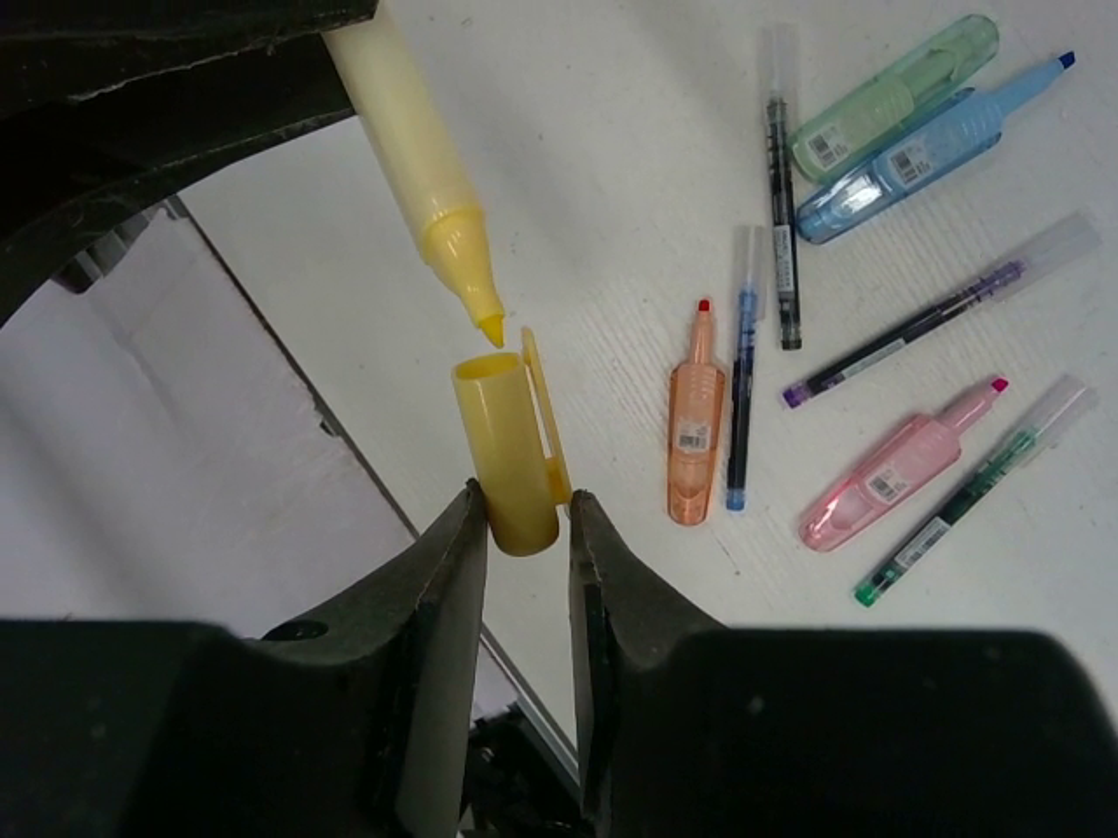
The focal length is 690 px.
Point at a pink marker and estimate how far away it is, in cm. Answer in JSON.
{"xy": [900, 463], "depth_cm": 31.7}
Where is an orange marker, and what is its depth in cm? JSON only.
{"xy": [697, 419], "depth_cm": 34.1}
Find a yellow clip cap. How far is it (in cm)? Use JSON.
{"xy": [502, 446], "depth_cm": 13.3}
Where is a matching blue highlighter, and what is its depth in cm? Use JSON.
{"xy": [909, 166], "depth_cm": 28.5}
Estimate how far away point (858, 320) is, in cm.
31.9
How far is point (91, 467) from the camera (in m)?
0.505
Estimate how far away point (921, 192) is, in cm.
29.7
